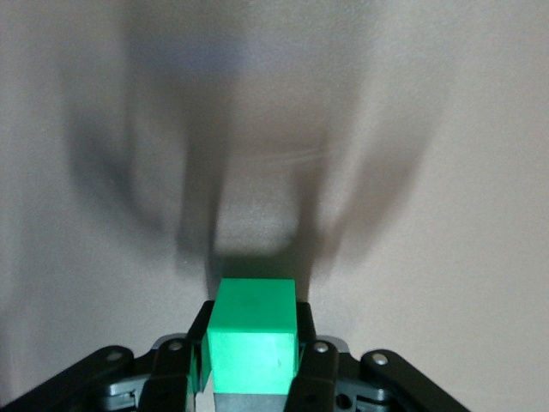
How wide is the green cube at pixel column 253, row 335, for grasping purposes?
34 mm
